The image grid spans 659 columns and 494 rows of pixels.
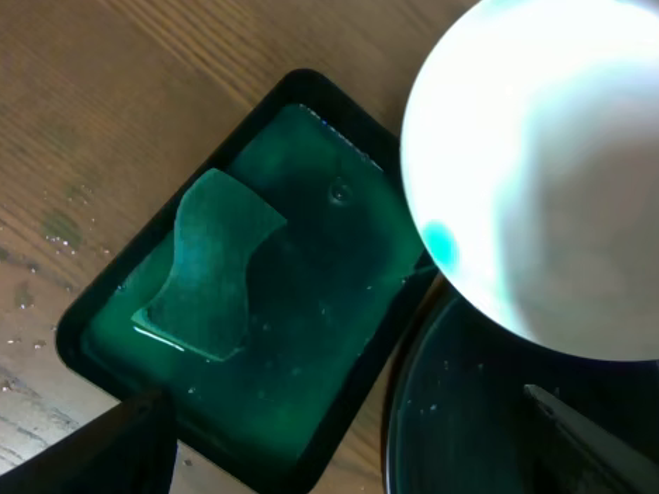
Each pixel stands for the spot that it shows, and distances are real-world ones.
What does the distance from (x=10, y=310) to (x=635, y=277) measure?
0.351 meters

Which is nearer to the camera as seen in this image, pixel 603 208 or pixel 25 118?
pixel 603 208

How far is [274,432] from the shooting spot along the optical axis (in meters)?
0.325

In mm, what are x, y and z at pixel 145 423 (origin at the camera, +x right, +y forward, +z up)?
(-33, 83, -32)

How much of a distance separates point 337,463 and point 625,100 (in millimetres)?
294

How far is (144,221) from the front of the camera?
0.327m

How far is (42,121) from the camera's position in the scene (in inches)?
12.56

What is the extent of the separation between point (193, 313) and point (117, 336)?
0.056m

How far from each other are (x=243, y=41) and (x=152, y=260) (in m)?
0.199

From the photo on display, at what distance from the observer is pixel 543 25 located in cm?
17.6

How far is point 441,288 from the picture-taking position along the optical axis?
0.392 m

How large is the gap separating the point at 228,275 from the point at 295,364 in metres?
0.085

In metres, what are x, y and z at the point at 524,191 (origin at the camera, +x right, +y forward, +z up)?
(0.095, 0.219, 0.027)

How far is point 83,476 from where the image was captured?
65 mm

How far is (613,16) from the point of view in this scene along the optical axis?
165 millimetres

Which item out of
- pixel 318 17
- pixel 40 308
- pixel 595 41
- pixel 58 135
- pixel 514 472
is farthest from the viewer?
pixel 318 17

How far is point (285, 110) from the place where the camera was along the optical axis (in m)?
0.380

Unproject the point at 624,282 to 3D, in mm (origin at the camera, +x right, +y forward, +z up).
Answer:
(136, 205, -17)

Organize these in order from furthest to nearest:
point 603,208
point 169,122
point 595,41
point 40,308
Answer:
point 169,122
point 40,308
point 603,208
point 595,41

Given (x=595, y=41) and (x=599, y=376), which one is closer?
(x=595, y=41)

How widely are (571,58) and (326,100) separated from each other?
0.221m

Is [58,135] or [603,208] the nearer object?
[603,208]

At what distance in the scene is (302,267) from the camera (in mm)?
357
